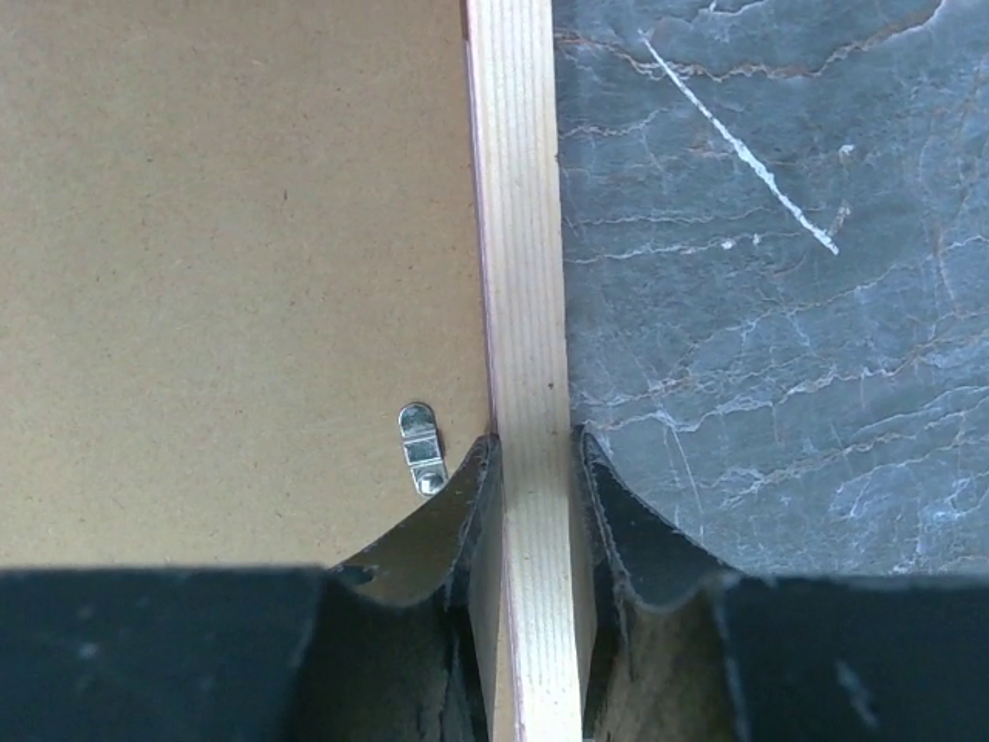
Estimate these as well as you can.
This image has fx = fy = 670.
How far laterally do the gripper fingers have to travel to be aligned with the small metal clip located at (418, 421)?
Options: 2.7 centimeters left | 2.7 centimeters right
2.7 centimeters left
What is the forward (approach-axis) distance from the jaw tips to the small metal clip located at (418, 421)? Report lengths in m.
0.007 meters.
